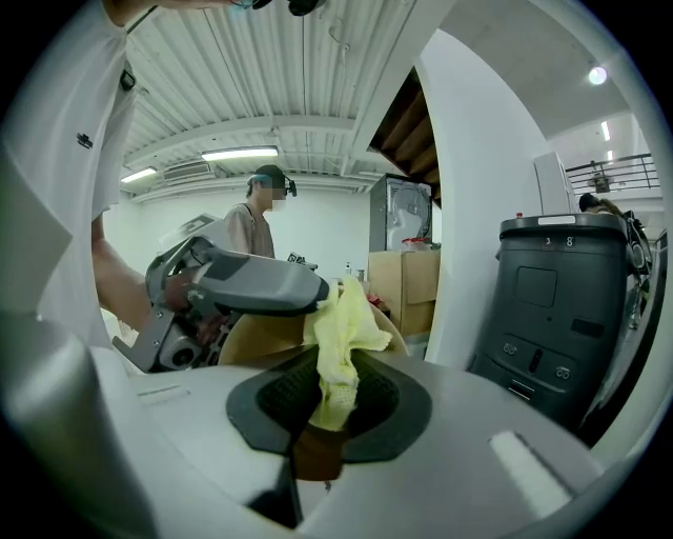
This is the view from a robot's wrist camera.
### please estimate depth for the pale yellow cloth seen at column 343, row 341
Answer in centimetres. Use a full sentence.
The distance from the camera to the pale yellow cloth seen at column 343, row 341 is 9.4 centimetres.

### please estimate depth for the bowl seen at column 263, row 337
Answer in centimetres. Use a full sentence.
The distance from the camera to the bowl seen at column 263, row 337 is 10.3 centimetres.

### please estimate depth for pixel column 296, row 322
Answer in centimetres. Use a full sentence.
The distance from the camera to pixel column 296, row 322 is 10.8 centimetres.

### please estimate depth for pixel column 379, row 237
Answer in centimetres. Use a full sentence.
The distance from the camera to pixel column 379, row 237 is 166.6 centimetres.

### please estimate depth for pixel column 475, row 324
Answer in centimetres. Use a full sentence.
The distance from the camera to pixel column 475, row 324 is 68.7 centimetres.

